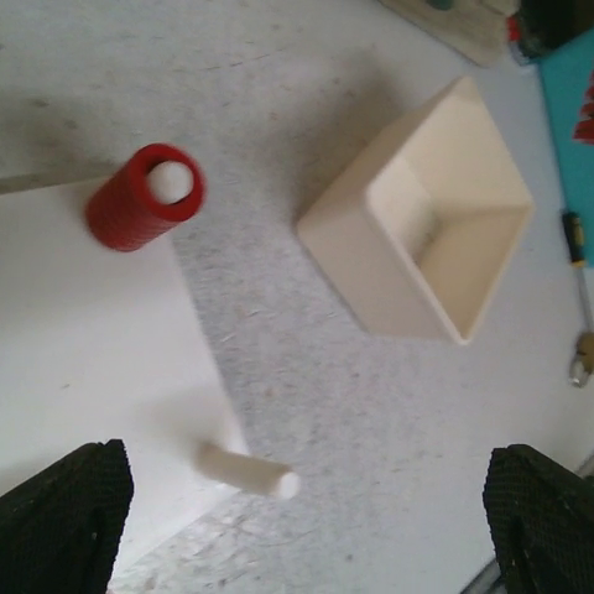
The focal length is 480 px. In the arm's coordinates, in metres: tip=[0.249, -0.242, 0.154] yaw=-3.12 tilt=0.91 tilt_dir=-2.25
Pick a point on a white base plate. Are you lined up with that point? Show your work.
White base plate: at (63, 343)
Going straight down, the gripper lands at: (96, 433)
Error right in the image: about -0.021 m
Error up in the image: about 0.036 m
Image right, in the arm's axes = (cos(yaw), sin(yaw)) = (cos(-3.12), sin(-3.12)) = (-1.000, -0.022)
Image up, in the arm's axes = (-sin(yaw), cos(yaw)) = (0.022, -1.000)
Move = error right * image right + error up * image up = -0.021 * (-1.000, -0.022) + 0.036 * (0.022, -1.000) = (0.022, -0.036) m
New position = tip + move = (0.249, -0.242) + (0.022, -0.036) = (0.271, -0.278) m
Distance to move = sqrt(0.022^2 + (-0.036)^2) = 0.042 m
Lined up (within 0.02 m)? 0.042 >= 0.02, so no
